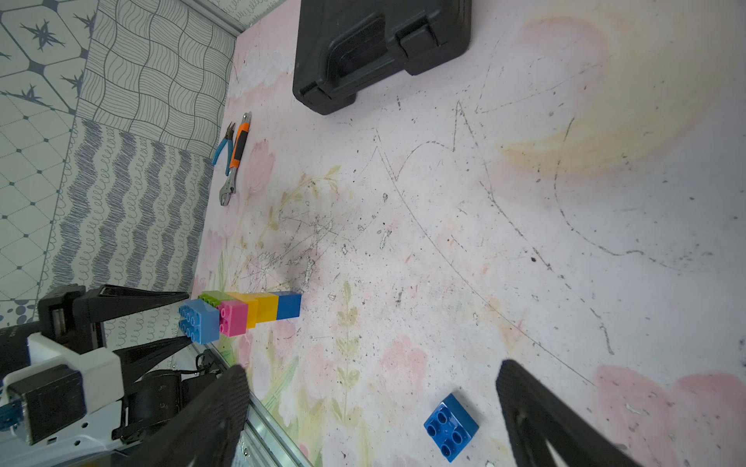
In the camera frame (x right, y up, z backward), what are the coordinates of the loose dark blue lego square if the origin is placed at the point where the gripper's fingertips meet? Use millimeters.
68, -106, -126

